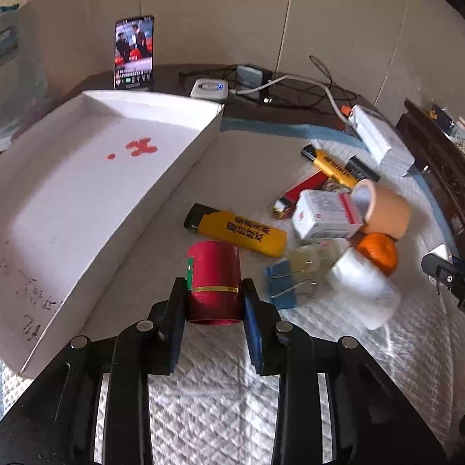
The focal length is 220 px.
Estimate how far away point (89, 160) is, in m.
0.217
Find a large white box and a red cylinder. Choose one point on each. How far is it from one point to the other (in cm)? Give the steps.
Large white box: at (41, 233), depth: about 16.1 cm
Red cylinder: at (214, 272), depth: about 10.6 cm
Offset in the image plane: about 16.3 cm
Depth offset = 16.1 - 10.6 = 5.5 cm
Straight-line distance = sqrt(offset in the image plane^2 + depth offset^2) = sqrt(16.3^2 + 5.5^2) = 17.2 cm
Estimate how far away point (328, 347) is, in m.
0.070
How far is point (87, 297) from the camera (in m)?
0.118
